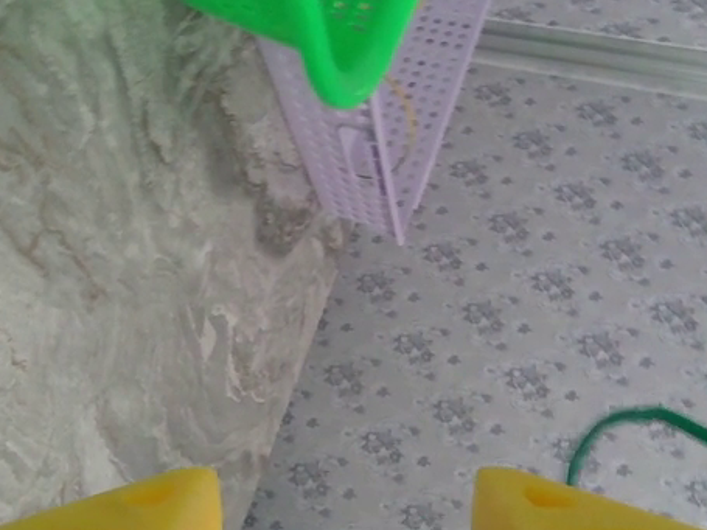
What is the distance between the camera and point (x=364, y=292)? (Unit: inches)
I'd estimate 28.8 inches.

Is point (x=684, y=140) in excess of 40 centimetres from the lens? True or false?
True.

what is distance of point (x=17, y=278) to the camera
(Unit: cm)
Roughly 24.6 centimetres from the viewpoint.

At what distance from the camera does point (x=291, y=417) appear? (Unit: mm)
It's roughly 693 millimetres from the lens.

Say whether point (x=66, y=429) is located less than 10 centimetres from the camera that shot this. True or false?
False.

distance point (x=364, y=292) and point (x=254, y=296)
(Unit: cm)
Straight line: 27.1 centimetres.

